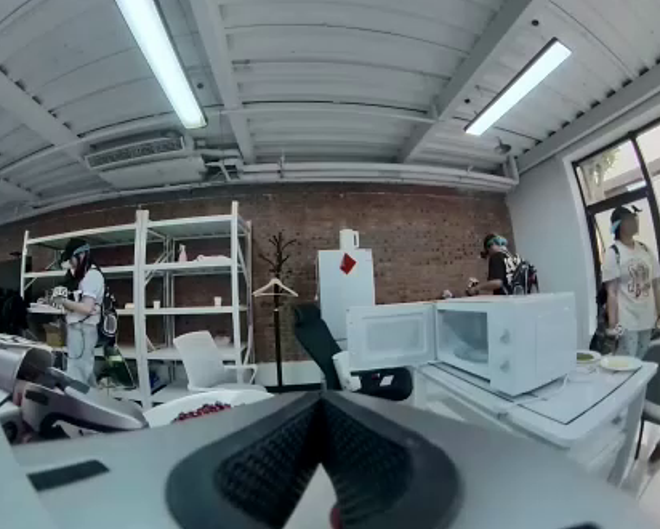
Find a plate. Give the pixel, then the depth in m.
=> <164, 414>, 0.2 meters
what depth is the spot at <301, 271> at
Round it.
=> about 2.6 meters
